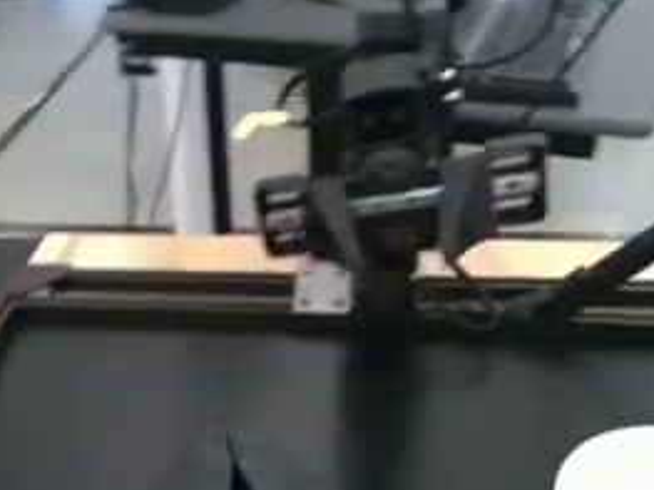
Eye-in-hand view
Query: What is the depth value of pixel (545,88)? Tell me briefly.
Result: Relative to the camera, pixel (545,88) sits at a depth of 1115 mm.
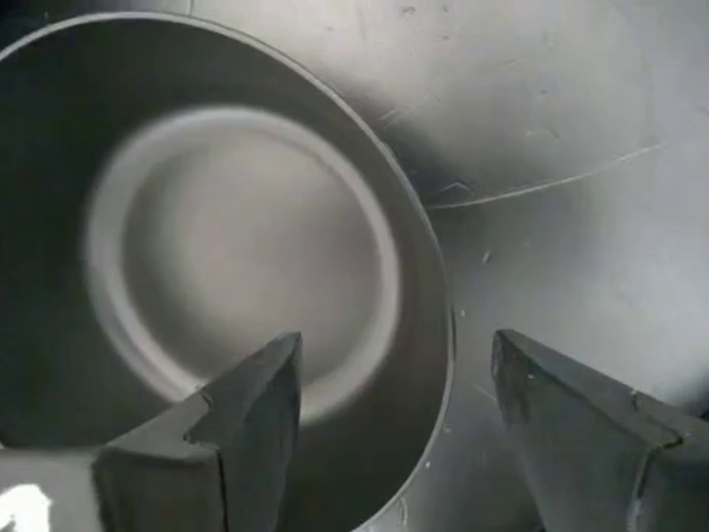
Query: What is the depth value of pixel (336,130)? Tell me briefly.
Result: Relative to the camera, pixel (336,130) sits at a depth of 171 mm.
